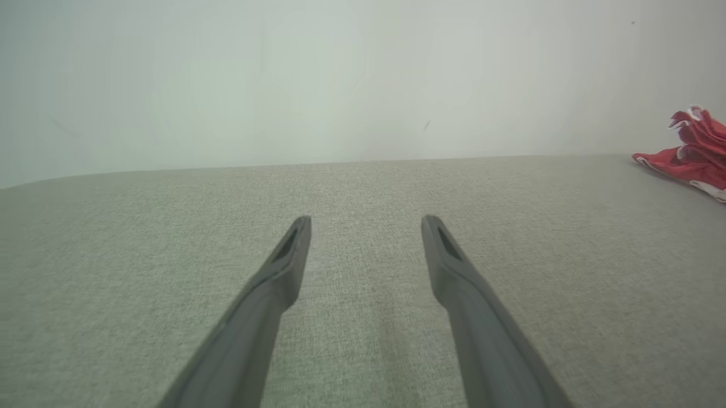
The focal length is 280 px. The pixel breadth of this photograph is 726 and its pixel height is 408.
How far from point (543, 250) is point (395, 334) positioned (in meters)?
0.142

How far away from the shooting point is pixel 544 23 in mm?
463

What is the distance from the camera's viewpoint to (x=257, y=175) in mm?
312

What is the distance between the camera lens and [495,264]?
0.193 metres

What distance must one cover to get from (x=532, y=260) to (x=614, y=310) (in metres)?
0.055

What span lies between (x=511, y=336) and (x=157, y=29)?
533 mm

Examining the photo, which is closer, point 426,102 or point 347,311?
point 347,311

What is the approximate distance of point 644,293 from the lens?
7.03 inches

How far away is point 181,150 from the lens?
0.455 metres

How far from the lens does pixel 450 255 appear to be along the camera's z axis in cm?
8.6

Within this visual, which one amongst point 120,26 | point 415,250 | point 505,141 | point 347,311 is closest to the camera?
point 347,311

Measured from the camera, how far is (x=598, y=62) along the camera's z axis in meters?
0.517

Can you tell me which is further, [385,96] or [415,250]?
[385,96]

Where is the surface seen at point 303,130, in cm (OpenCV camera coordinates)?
(-10.6, -15.1, 48.2)

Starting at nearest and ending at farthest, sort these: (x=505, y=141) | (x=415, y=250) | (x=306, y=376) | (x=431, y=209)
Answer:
(x=306, y=376)
(x=415, y=250)
(x=431, y=209)
(x=505, y=141)

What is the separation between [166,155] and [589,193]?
0.611 meters

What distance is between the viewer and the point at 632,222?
0.247 m

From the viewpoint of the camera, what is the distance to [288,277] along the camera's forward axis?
0.080 metres

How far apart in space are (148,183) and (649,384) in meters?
0.424

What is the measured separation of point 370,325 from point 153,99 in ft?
1.584

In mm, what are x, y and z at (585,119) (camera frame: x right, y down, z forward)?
(486, -211, 580)

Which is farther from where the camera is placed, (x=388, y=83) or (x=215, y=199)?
(x=388, y=83)

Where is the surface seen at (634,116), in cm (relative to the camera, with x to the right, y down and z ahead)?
(62.9, -23.1, 59.9)
